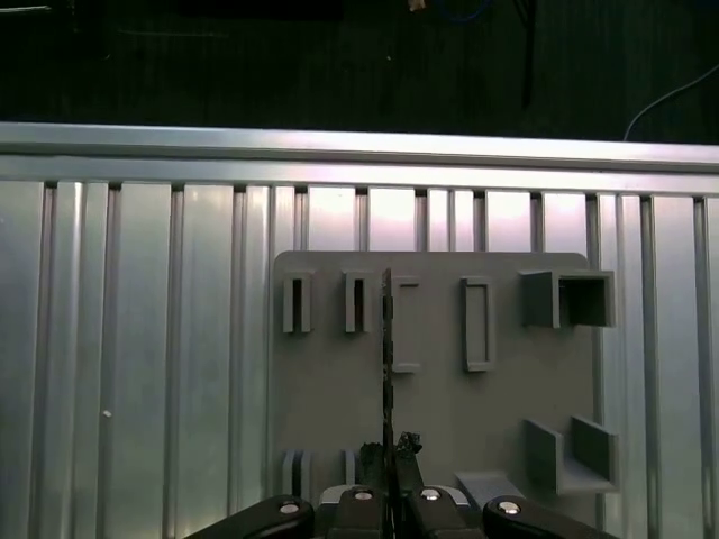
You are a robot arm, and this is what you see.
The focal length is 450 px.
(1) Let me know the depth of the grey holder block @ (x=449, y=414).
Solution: Close to 0.28 m.
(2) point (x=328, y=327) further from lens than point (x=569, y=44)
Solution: no
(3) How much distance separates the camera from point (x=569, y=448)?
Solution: 0.28 m from the camera.
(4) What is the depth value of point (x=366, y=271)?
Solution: It's roughly 0.26 m from the lens.
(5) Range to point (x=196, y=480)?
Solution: Depth: 0.28 m.
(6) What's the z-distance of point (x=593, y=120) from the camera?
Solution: About 1.16 m.
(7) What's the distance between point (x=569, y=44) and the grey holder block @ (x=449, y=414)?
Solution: It's about 1.23 m.
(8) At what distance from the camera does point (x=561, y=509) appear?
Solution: 0.29 m, roughly.
